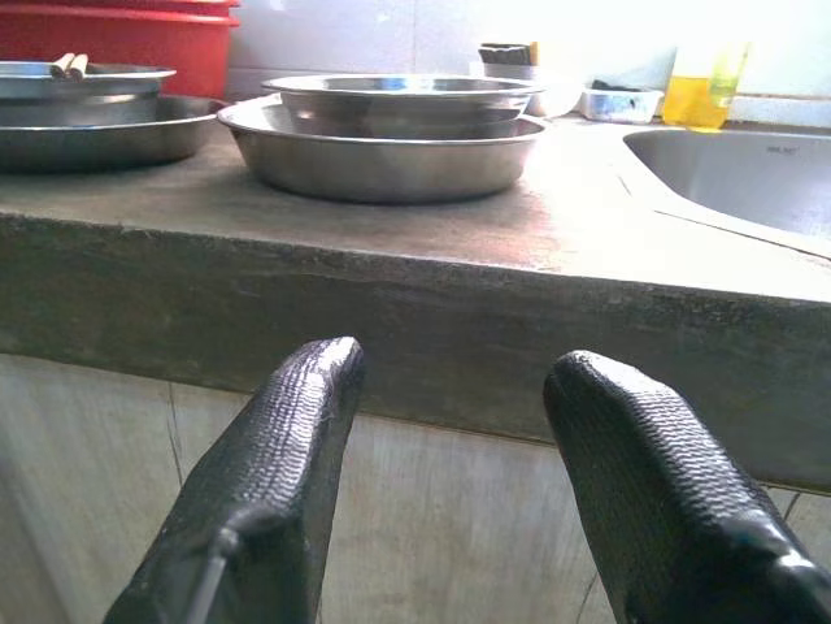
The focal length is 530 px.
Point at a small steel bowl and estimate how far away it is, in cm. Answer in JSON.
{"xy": [344, 104], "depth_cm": 24.5}
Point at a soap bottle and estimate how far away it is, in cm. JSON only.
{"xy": [705, 77], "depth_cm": 59.1}
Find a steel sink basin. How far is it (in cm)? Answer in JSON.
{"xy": [760, 185], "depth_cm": 62.4}
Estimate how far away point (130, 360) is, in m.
0.25
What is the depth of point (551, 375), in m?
0.10
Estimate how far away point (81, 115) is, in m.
0.29
